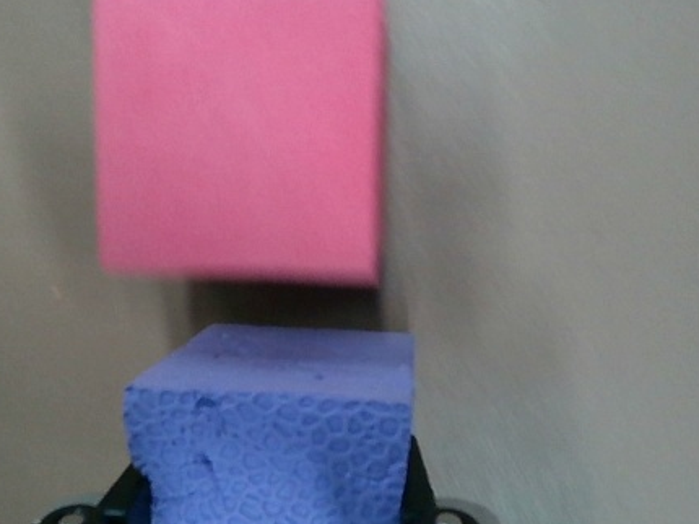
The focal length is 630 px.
Does the gap between the lens and the pink block at 238,129 exceed 10 inches?
=> no
How much distance separates the camera from the spot at pixel 517,319?
=> 7.4 inches
What's the depth of the spot at pixel 132,181 in this frame?
=> 5.2 inches
checking depth order, the spot at pixel 499,157 or the spot at pixel 116,209 nearer the camera?
=> the spot at pixel 116,209
Distance of the spot at pixel 581,56 from the lens?
=> 6.9 inches
distance camera the spot at pixel 124,366
=> 7.9 inches
Under 14 inches from the camera, the spot at pixel 691,17?
=> yes
